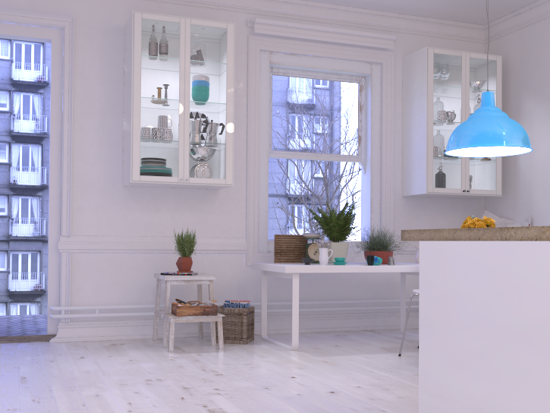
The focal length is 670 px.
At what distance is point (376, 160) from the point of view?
6.36 m

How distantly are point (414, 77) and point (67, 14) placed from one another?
3095 mm

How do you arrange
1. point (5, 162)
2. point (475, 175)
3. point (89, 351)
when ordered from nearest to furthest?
1. point (89, 351)
2. point (475, 175)
3. point (5, 162)

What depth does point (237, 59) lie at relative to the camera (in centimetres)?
586

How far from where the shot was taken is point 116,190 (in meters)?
5.41

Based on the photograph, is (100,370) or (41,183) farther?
(41,183)

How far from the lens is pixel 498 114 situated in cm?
450

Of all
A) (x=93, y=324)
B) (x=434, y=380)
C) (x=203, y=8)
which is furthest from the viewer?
(x=203, y=8)

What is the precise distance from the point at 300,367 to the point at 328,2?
341cm

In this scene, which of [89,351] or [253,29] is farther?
[253,29]

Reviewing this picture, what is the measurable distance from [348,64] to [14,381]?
4.09 m

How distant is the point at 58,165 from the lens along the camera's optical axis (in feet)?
17.4

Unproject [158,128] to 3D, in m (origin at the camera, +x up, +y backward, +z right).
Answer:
(0.60, -5.17, -0.90)

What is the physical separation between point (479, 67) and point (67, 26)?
12.0 ft

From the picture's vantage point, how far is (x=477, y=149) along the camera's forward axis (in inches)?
193

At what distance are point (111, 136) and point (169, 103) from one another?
0.60 m

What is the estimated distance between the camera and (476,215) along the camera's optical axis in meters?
6.70

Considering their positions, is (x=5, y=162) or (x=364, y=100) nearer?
(x=364, y=100)

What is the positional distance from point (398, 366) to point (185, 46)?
288 cm

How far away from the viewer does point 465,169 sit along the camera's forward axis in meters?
6.20

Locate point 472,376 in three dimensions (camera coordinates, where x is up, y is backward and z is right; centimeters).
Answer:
(-58, -233, 68)

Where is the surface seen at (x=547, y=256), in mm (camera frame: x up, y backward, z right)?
(-151, -2033, 809)

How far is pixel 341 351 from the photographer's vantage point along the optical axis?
16.1 feet
